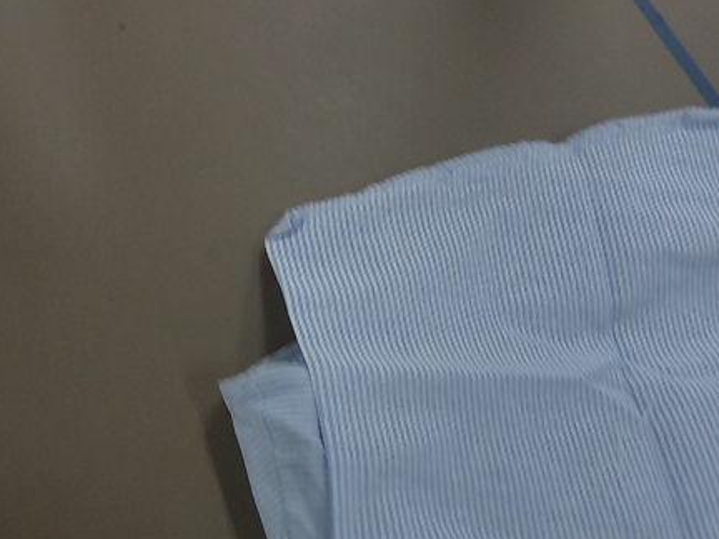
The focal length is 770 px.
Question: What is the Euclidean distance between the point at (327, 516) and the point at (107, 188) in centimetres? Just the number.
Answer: 16

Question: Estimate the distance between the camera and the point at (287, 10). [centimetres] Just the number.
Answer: 38

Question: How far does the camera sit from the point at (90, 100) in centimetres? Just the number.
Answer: 33

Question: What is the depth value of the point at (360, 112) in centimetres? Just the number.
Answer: 36

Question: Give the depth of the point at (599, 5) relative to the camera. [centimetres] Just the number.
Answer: 43

